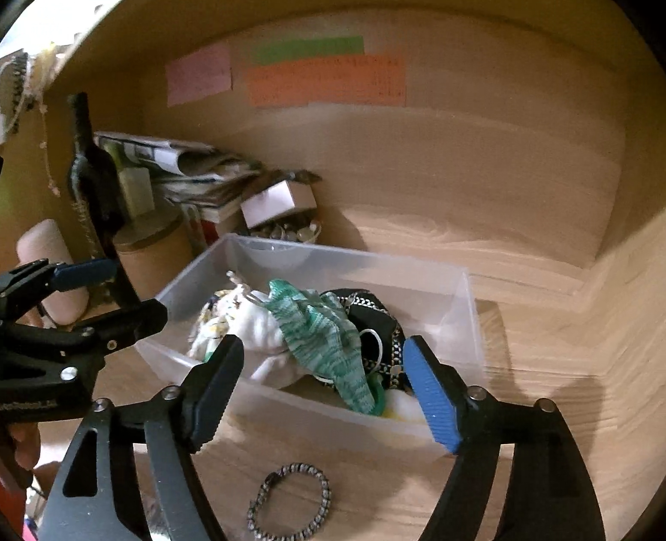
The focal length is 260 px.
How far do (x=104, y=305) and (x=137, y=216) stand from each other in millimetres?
159

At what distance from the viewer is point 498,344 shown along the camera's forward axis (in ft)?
0.755

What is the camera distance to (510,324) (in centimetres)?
25.0

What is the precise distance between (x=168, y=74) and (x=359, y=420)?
1.731 feet

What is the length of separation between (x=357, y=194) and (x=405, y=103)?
0.439 ft

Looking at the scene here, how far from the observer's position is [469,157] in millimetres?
254

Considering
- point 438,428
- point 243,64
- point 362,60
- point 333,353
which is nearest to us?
point 438,428

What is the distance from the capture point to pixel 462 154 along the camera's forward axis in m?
0.255

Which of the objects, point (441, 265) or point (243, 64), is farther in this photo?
point (243, 64)

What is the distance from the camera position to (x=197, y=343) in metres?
0.165

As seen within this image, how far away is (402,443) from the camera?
0.122m

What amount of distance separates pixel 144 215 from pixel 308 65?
26.8 cm

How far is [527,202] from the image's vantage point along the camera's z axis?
0.822 feet

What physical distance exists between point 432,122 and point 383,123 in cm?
5.8

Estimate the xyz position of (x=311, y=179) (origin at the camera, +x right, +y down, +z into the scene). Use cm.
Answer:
(-2.7, -12.0, 33.5)

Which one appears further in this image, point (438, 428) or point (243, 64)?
point (243, 64)

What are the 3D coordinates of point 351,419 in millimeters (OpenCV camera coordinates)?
(10, 74, 116)

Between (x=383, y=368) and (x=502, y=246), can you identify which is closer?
(x=383, y=368)

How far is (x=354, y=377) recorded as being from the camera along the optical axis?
143 mm

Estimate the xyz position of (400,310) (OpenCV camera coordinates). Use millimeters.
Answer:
(70, 41, 264)

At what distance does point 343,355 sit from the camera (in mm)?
149

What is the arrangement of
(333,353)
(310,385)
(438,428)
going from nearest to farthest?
1. (438,428)
2. (333,353)
3. (310,385)

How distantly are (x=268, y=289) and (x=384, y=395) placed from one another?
0.197 meters
